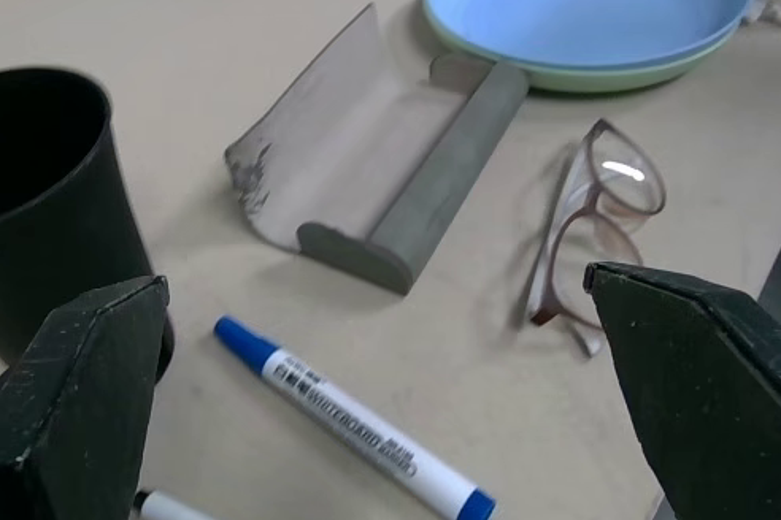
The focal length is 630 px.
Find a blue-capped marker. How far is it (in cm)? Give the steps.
Location: (411, 465)
Edges: (339, 438), (364, 406)
Size in pixels = sqrt((364 - 339)^2 + (438 - 406)^2) = 41 px
True size ≈ 1.4 cm
Depth = focal length * true size / size in pixels = 630 * 1.4 / 41 = 21.5 cm
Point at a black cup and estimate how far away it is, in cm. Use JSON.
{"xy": [30, 233], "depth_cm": 16.4}
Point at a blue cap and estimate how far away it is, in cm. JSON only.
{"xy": [253, 349], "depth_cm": 23.6}
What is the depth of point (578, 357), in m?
0.232
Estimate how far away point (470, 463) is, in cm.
20.8
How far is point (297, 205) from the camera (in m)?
0.290
